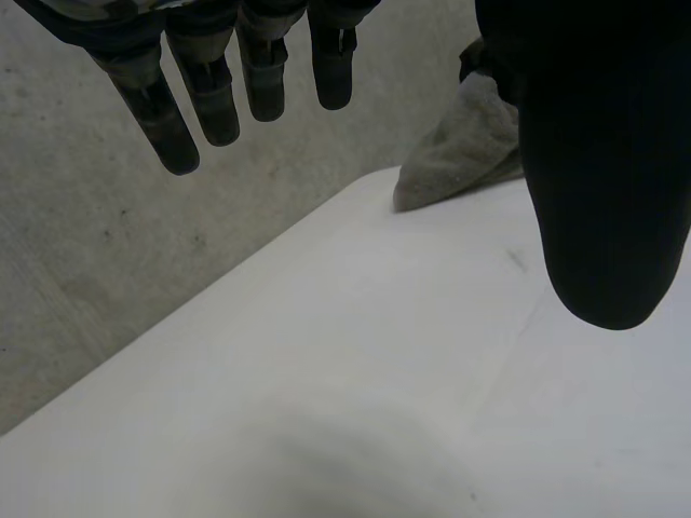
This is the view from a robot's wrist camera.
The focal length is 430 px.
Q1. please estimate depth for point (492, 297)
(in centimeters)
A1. 34.5 cm.

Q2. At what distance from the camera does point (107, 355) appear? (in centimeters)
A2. 60.1 cm.

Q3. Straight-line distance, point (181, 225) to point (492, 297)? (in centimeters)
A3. 52.1 cm.

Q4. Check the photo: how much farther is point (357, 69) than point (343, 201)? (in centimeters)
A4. 14.6 cm.

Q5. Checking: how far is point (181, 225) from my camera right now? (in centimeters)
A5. 68.3 cm.

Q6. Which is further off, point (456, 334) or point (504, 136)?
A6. Point (504, 136).

